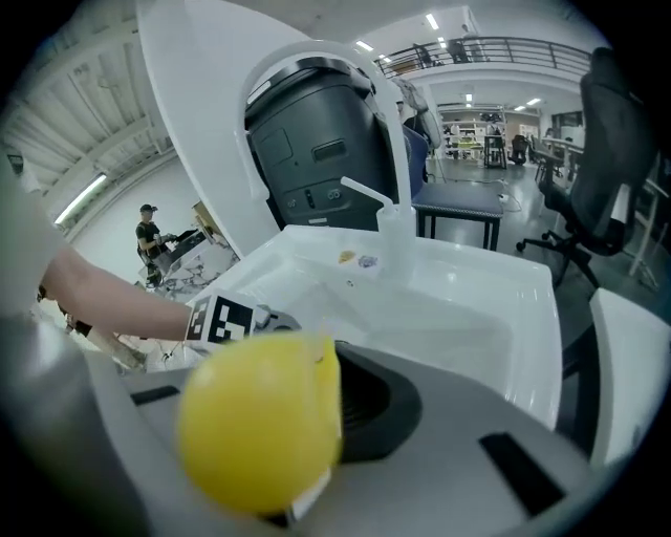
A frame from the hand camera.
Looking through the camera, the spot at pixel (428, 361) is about 25.5 centimetres away.
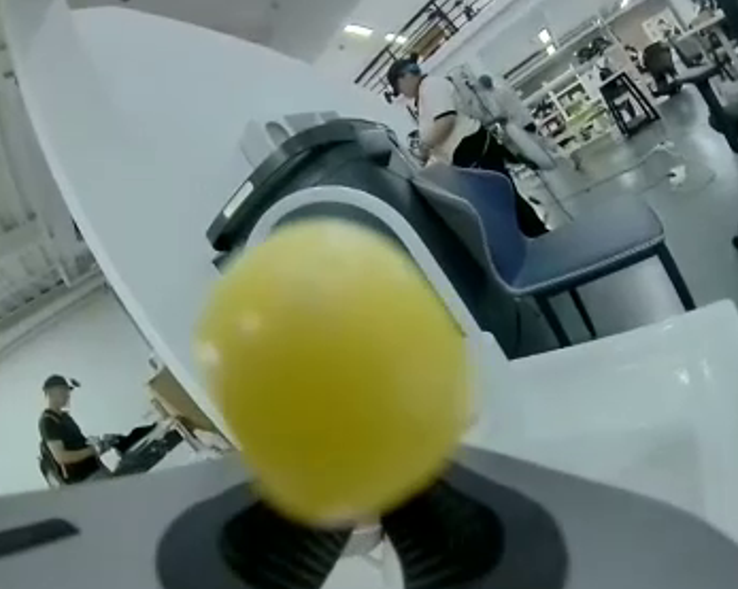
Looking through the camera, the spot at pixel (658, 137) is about 219.6 centimetres away.
